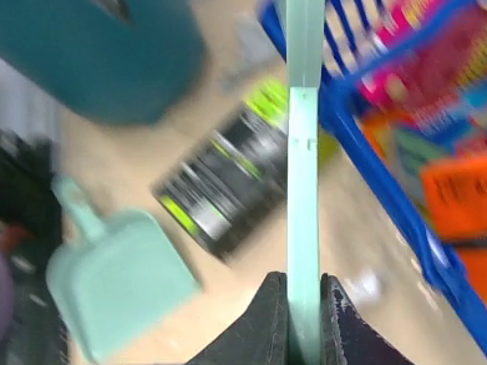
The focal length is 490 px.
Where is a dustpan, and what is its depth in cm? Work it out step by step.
Location: (120, 278)
Opposite edges: (50, 289), (156, 221)
Span in the image = sqrt((156 - 50)^2 + (289 - 221)^2) = 126 px
Physical span: about 13.6 cm
Distance = focal length * physical span / span in the image = 490 * 13.6 / 126 = 52.9 cm
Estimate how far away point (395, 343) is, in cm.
44.4
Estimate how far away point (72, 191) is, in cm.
58.3
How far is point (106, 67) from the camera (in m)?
0.523
